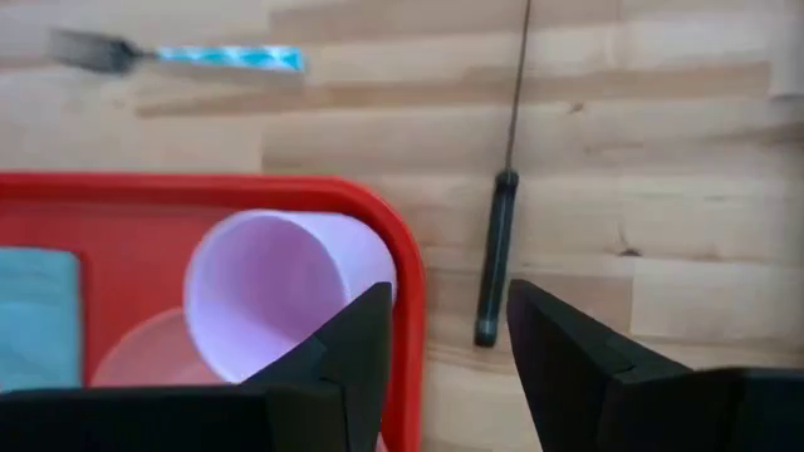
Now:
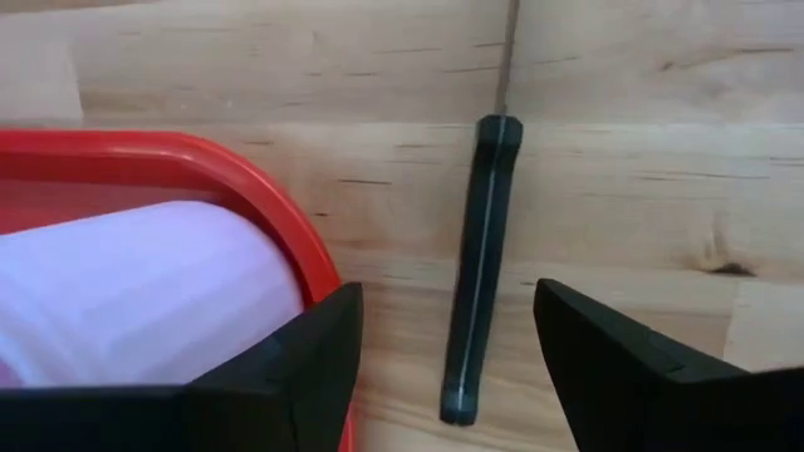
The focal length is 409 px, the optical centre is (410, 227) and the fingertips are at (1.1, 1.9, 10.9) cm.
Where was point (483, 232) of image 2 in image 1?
[499, 233]
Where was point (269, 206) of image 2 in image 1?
[388, 215]
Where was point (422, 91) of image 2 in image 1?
[465, 159]
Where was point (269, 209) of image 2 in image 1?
[387, 216]
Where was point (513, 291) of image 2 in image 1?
[517, 270]
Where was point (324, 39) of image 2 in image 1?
[410, 132]
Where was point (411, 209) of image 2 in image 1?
[458, 222]
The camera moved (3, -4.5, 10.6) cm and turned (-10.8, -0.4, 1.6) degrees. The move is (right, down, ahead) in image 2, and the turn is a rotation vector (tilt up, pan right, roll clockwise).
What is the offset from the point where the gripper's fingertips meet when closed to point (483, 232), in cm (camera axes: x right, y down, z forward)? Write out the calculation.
Same point in image 1: (499, 233)
Lens distortion: small
With the camera's turn undone = (499, 233) rotated by (10.8, 0.4, -1.6) degrees = (502, 153)
Shift in y = 153 - 232 = -79 px
Pixels from centre = 153 - 227 = -74 px
Depth = (focal length · move down - pixels from centre · move ahead) / shift = (409 · (-4.5) - (-74) · 10.6) / (-79) = (-1840.5 - (-784.4)) / (-79) = -1056.1 / (-79) = 13.4 cm
Right of the camera = (x - centre x) · depth / focal length = (483 - 410) · 13.4 / 409 = 2.4 cm
Down from the camera = (y - centre y) · depth / focal length = (232 - 227) · 13.4 / 409 = 0.2 cm
From the fingertips = (right, down, depth) - fingertips = (2.4, 0.2, 13.4) - (1.1, 1.9, 10.9) = (1.3, -1.7, 2.5) cm
Between the fingers? no
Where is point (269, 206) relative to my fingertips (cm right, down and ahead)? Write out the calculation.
Same point in image 1: (388, 215)
Lens distortion: small
With the camera's turn undone = (388, 215) rotated by (10.8, 0.4, -1.6) degrees = (389, 137)
Shift in x = 389 - 269 = 120 px
Pixels from centre = 389 - 410 = -21 px
Depth = (focal length · move right - pixels from centre · move ahead) / shift = (409 · 3 - (-21) · 10.6) / 120 = (1227 - (-222.6)) / 120 = 1449.6 / 120 = 12.1 cm
Right of the camera = (x - centre x) · depth / focal length = (269 - 410) · 12.1 / 409 = -4.2 cm
Down from the camera = (y - centre y) · depth / focal length = (206 - 227) · 12.1 / 409 = -0.6 cm
From the fingertips = (right, down, depth) - fingertips = (-4.2, -0.6, 12.1) - (1.1, 1.9, 10.9) = (-5.3, -2.5, 1.2) cm
Between the fingers? no
